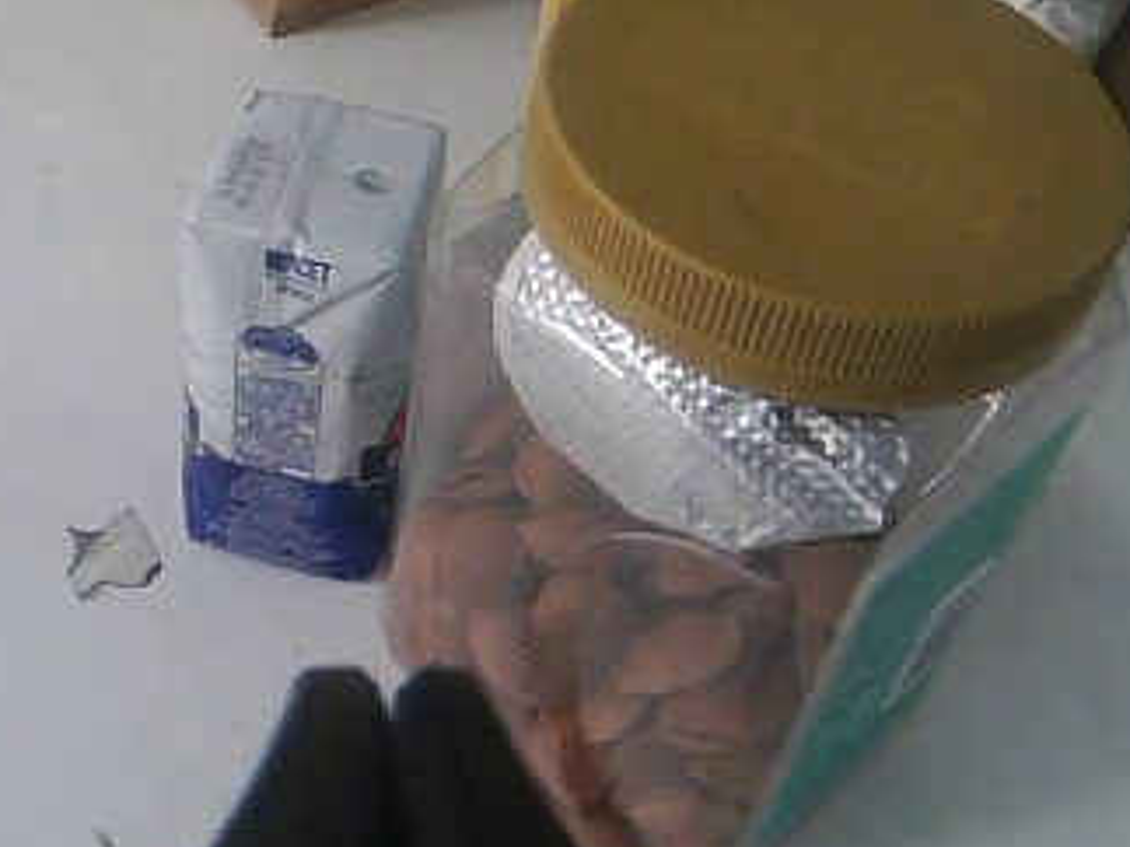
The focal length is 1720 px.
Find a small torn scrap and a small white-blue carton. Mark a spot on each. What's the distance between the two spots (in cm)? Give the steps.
Small torn scrap: pixel (99, 558), depth ~ 38.2 cm
Small white-blue carton: pixel (306, 323), depth ~ 32.7 cm
Gap in the image plane ~ 7.0 cm
Depth gap = 38.2 - 32.7 = 5.5 cm
Distance = sqrt(gap in the image plane**2 + depth gap**2) = sqrt(7.0**2 + 5.5**2) = 8.9 cm
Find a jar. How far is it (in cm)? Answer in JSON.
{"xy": [792, 379], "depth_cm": 24.4}
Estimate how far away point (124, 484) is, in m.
0.397
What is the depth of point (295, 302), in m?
0.324
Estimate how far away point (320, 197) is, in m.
0.325
